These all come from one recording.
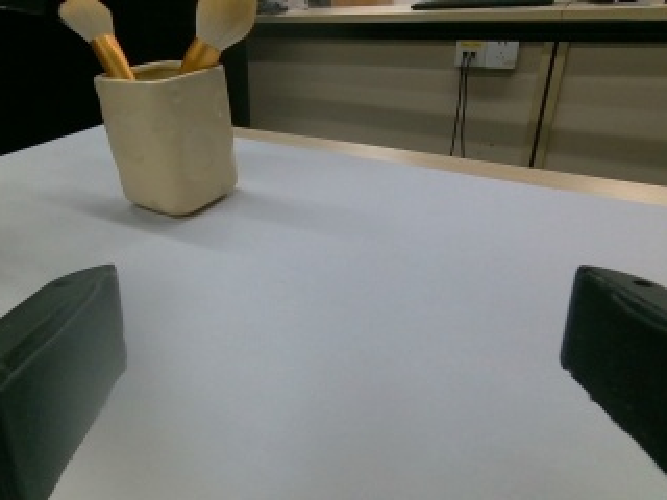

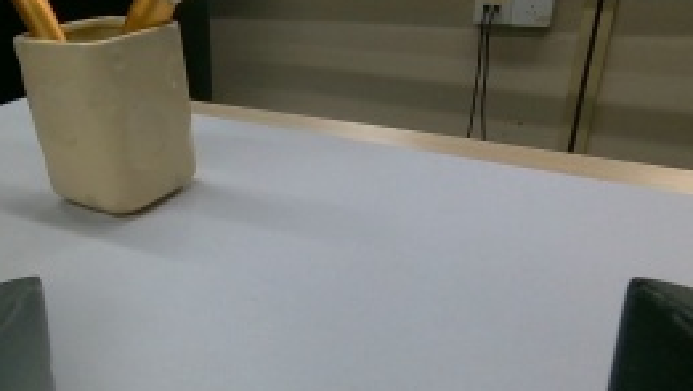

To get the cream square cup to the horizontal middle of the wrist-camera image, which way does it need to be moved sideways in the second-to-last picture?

right

